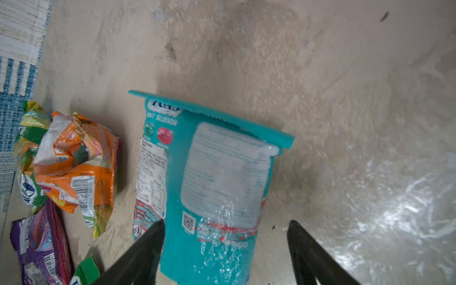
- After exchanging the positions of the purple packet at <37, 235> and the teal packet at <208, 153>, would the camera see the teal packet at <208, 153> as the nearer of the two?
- no
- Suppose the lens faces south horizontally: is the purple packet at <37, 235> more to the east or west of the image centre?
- east
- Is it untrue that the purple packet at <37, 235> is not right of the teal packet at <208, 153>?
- no
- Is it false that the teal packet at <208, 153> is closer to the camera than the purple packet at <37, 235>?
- no
